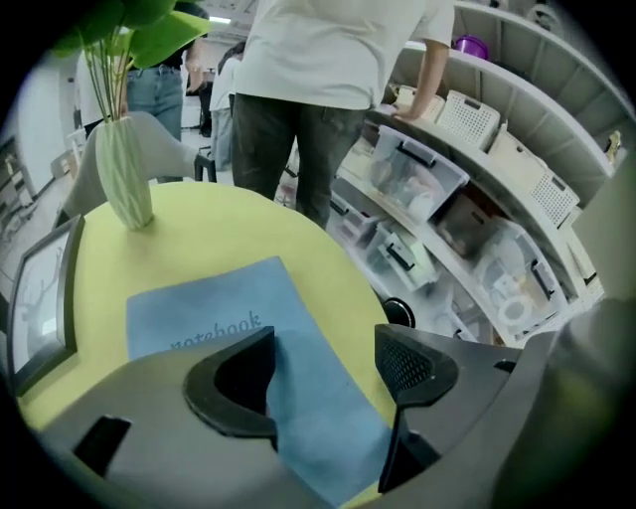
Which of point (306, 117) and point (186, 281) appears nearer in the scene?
point (186, 281)

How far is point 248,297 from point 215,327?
1.47 inches

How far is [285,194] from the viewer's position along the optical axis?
4.274 ft

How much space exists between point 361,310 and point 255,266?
125mm

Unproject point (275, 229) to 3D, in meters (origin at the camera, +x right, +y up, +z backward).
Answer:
(-0.065, 0.034, -0.202)

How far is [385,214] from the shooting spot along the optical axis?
0.82 m

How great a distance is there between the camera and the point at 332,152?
40.7 cm

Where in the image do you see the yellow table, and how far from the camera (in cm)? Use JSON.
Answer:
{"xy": [219, 230], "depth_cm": 16.4}

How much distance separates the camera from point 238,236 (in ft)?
0.56

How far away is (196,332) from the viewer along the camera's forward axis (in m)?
0.09

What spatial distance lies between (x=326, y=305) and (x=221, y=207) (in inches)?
7.85

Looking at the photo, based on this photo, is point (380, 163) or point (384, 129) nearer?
point (384, 129)

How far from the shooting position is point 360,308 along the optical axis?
166 mm

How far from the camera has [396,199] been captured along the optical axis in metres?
0.67

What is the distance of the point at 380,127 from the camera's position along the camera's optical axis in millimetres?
527

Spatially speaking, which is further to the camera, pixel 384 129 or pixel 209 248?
pixel 384 129

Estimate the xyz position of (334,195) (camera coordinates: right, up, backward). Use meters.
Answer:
(0.071, 0.350, -0.867)

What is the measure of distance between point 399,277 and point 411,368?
2.981ft
